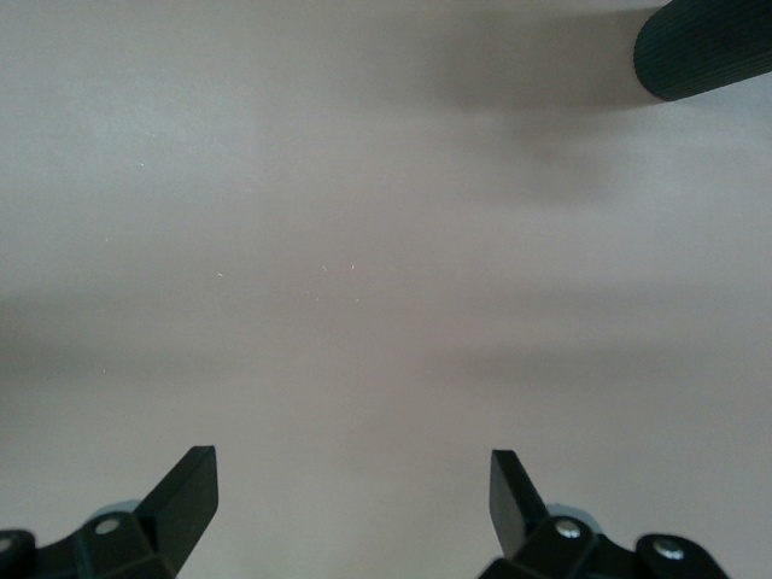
TCP approach distance the black cylinder at (706, 52) = 243 mm
Image vertical correction to aim the jaws at the black cylinder at (706, 52) = up
the black cylinder at (706, 52) offset from gripper (L/R) = 274 mm right
